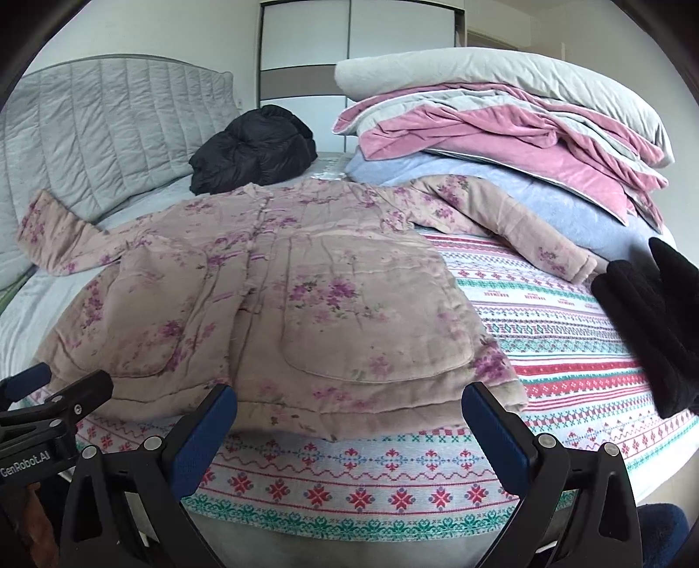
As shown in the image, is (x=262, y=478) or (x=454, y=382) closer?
(x=262, y=478)

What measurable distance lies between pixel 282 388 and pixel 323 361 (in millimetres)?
44

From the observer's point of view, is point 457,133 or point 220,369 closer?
point 220,369

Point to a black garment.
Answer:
[647, 323]

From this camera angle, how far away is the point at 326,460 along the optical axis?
0.588ft

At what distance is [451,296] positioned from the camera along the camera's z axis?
302 mm

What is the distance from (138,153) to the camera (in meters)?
0.60

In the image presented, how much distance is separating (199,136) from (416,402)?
4.441 ft

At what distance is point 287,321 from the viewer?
266 millimetres

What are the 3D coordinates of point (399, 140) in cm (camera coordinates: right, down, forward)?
(12.6, -39.3, 57.2)

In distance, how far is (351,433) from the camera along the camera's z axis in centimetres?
17.9

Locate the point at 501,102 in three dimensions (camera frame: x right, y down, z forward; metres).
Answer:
(0.351, -0.454, 0.415)

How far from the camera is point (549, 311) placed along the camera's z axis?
1.129ft

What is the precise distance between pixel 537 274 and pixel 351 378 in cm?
43.7

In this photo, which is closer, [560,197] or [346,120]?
[560,197]

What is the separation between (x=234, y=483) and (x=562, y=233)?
749 millimetres

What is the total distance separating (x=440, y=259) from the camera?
379 millimetres

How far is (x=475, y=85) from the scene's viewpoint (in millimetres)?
437
